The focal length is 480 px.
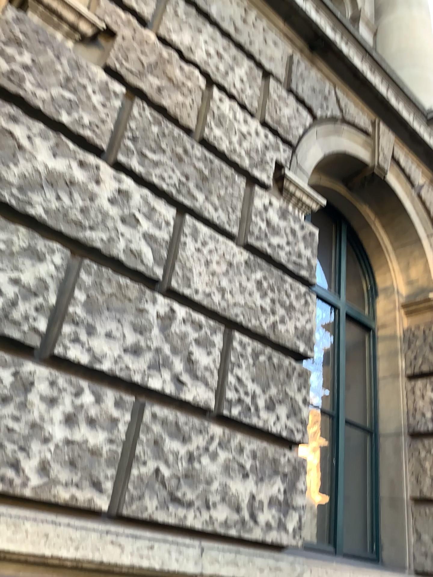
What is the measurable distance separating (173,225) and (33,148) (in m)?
0.76

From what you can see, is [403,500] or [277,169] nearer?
[277,169]

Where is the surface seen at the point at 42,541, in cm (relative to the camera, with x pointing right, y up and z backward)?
(-58, -87, -161)

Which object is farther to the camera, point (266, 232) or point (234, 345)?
point (266, 232)

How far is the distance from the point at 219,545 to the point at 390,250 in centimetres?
348

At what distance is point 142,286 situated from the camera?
2.25 meters

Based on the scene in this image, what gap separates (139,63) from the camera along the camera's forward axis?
2.69 meters

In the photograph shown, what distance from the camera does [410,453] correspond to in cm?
388

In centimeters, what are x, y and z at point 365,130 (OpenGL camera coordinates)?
(139, 141, -445)

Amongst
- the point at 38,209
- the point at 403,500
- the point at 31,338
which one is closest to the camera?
the point at 31,338

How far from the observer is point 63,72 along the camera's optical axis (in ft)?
7.48

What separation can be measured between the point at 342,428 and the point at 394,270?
161cm

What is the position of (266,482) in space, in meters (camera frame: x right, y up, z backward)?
(0.25, -1.00, -2.39)

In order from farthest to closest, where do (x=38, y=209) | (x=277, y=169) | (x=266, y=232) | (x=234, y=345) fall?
(x=277, y=169) → (x=266, y=232) → (x=234, y=345) → (x=38, y=209)

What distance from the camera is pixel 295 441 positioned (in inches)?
103

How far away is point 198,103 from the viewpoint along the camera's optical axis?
2930 mm

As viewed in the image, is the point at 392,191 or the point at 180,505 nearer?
the point at 180,505

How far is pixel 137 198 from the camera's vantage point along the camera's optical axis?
2.37 m

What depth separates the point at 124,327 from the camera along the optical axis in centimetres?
212

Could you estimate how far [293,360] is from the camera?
281 cm

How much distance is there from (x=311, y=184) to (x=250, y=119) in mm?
1180

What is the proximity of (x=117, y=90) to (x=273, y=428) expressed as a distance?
195 centimetres

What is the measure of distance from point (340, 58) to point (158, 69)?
2.18m
